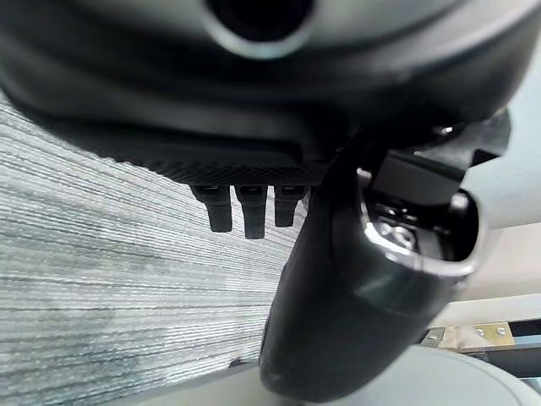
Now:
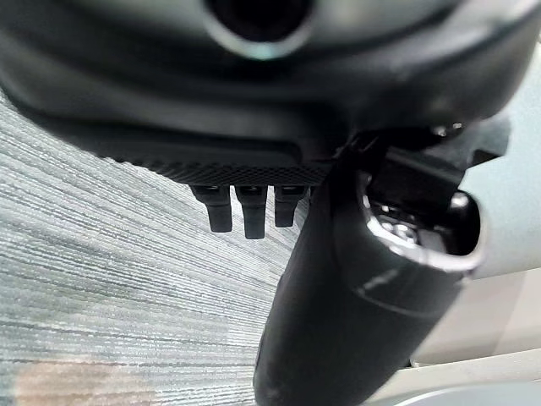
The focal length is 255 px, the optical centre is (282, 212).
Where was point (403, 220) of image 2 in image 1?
on the gripper
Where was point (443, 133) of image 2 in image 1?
on the gripper
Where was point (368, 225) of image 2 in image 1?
moved
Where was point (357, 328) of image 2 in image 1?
on the gripper
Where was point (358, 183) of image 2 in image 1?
on the gripper
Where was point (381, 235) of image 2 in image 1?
moved
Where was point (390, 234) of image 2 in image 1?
moved
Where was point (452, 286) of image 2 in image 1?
on the gripper
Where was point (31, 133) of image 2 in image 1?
hidden
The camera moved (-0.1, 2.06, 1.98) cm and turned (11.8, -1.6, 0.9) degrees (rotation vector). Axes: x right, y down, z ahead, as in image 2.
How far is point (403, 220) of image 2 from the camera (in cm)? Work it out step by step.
Same point in image 1: it moves with the camera, so can't triangulate
Depth ≈ 6.3 cm
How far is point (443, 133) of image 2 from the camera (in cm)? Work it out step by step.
Same point in image 1: it moves with the camera, so can't triangulate
Depth ≈ 5.9 cm
